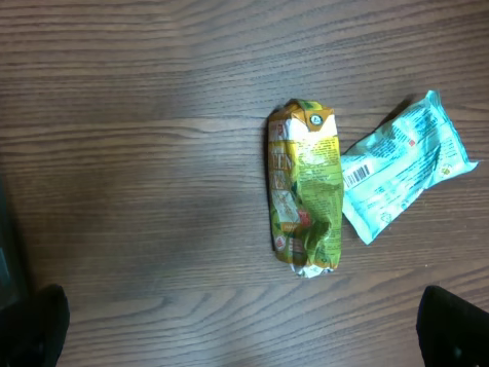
From this vantage point, how far off is the barcode? (Unit: centimetres) Answer: 29.4
how much do we shift the wrist sideways to center the fingers on the teal packet
(Unit: centimetres) Answer: right 15.4
Measure the sideways offset of the barcode from the jaws. (Unit: centimetres) Answer: right 10.9
